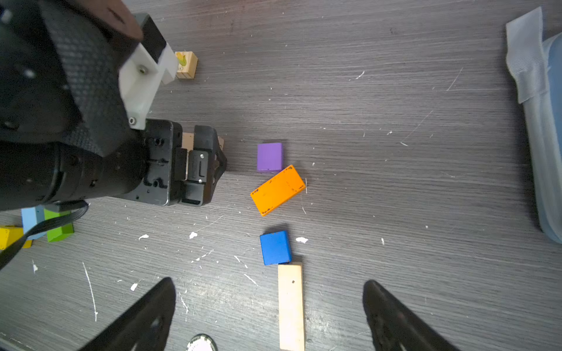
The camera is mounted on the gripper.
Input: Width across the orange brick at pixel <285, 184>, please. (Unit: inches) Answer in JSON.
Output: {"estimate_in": 1.1}
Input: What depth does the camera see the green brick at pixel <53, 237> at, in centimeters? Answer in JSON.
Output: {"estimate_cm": 28.7}
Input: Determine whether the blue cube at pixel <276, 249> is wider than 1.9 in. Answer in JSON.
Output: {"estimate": false}
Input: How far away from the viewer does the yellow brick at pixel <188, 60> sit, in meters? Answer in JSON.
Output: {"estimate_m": 0.275}
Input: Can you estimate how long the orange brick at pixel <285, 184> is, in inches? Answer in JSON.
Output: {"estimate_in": 2.2}
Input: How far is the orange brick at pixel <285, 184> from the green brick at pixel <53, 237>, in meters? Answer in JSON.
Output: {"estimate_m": 0.348}
